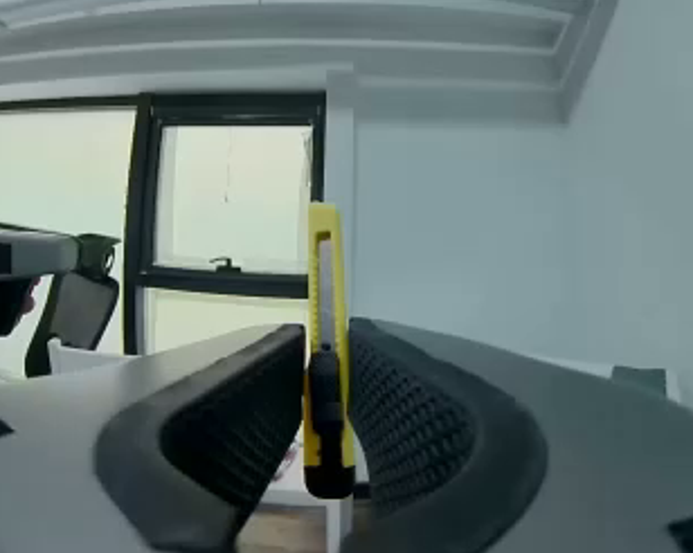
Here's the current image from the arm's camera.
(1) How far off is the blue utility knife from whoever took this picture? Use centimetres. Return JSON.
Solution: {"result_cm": null}
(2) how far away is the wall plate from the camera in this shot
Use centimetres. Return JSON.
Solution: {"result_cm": null}
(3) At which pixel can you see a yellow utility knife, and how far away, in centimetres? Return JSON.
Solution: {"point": [325, 261], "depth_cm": 12}
